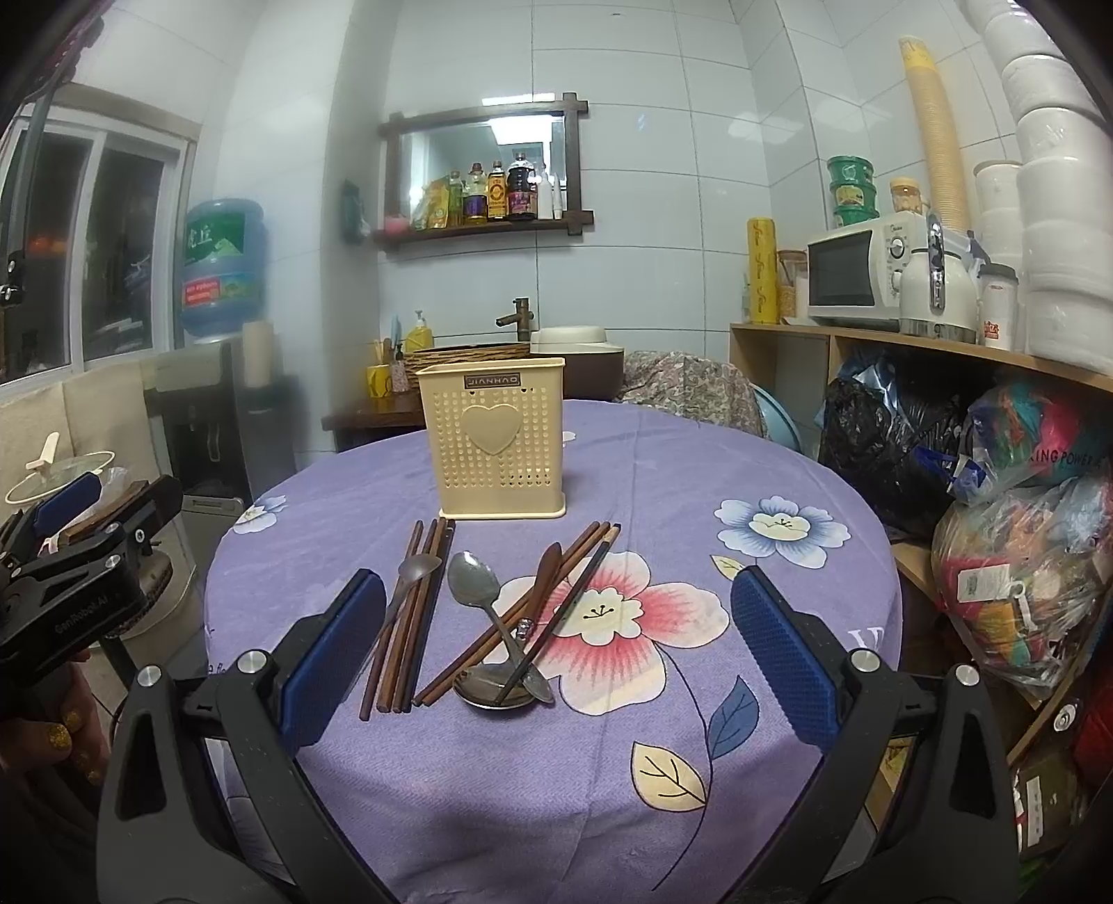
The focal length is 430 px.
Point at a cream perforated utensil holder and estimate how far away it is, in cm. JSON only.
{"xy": [496, 444], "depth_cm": 40.7}
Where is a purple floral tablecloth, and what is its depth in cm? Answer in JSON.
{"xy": [696, 500], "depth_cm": 45.2}
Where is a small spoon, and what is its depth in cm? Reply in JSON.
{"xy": [416, 571], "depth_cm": 32.1}
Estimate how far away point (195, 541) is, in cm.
92.1
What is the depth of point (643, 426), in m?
0.735
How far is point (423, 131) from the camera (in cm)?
122.5
